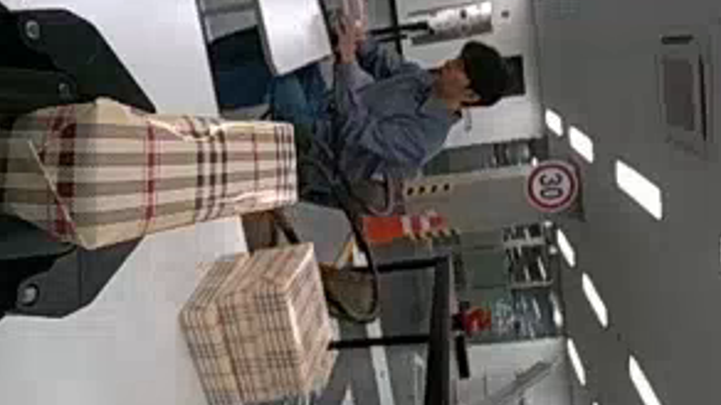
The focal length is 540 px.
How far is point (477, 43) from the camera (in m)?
1.768
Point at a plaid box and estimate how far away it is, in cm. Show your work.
Pixel: (255, 322)
Opposite edges: (240, 255), (274, 399)
Size in the image = √((274 - 240)² + (399 - 255)²) = 148 px
Real size ≈ 13.4 cm
Distance from the camera = focal length × real size / size in the image = 540 × 13.4 / 148 = 48.9 cm
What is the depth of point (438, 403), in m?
1.154
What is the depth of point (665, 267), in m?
4.412
